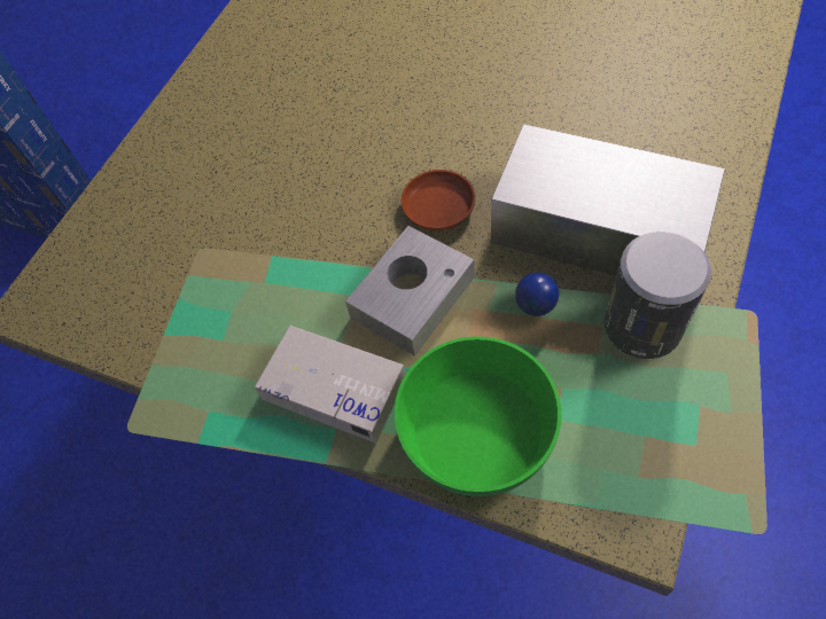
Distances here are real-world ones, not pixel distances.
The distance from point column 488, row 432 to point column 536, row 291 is 0.141 meters.
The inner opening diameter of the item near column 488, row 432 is 0.137 meters.
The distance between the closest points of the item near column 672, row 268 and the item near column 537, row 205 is 0.012 meters.
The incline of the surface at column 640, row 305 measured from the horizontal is 90 deg.
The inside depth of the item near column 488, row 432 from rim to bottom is 0.045 meters.
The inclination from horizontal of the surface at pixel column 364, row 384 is 0 deg.
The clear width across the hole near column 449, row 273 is 0.011 meters.
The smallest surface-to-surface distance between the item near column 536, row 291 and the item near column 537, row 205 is 0.038 meters.
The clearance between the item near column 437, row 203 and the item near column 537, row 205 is 0.029 meters.
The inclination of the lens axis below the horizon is 59 deg.
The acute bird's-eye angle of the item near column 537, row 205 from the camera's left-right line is 22 deg.
